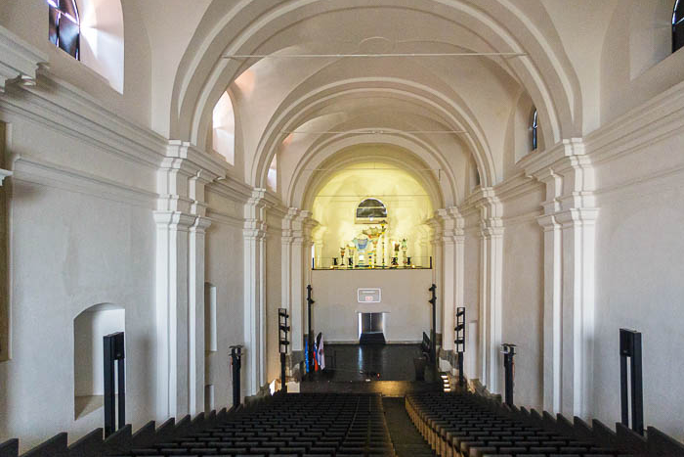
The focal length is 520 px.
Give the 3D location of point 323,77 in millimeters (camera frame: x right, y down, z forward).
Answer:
(-436, -3743, 12855)

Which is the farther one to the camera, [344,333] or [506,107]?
[344,333]

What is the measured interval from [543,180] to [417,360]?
11849 millimetres

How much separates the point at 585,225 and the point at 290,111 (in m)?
8.34

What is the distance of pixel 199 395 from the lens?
29.2 feet

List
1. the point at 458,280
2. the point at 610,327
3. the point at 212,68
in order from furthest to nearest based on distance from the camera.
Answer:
the point at 458,280 > the point at 212,68 > the point at 610,327

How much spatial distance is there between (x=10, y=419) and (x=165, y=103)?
452 centimetres

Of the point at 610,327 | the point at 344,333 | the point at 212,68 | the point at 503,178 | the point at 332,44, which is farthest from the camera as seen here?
the point at 344,333

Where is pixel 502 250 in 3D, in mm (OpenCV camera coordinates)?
(4073, 542, 12911)

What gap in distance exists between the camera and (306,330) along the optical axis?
24.1 m

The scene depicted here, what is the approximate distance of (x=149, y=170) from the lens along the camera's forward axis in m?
7.52

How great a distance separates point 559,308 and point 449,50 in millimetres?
5965

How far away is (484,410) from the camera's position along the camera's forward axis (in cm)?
980

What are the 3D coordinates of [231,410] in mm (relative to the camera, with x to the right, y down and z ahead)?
(-2082, 3436, 10068)

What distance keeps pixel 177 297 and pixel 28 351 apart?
3.06m

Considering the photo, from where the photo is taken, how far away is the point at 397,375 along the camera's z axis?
19580 mm

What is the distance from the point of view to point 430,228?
1012 inches

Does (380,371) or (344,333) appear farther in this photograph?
(344,333)

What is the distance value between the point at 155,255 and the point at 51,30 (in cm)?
338

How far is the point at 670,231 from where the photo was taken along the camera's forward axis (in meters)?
5.54

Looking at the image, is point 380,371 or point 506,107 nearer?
point 506,107

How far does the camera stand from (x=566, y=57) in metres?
7.40

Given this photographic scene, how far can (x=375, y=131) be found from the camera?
17914 mm
